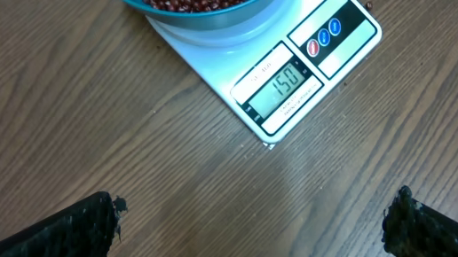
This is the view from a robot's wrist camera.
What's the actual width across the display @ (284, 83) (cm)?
I'd say 2.2 cm.
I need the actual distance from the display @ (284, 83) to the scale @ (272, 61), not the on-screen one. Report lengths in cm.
Somewhere around 2.2 cm.
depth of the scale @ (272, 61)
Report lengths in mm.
Somewhere near 255 mm.
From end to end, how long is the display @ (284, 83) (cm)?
Probably 5.1 cm.
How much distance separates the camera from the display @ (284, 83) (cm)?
Roughly 25.4 cm from the viewpoint.
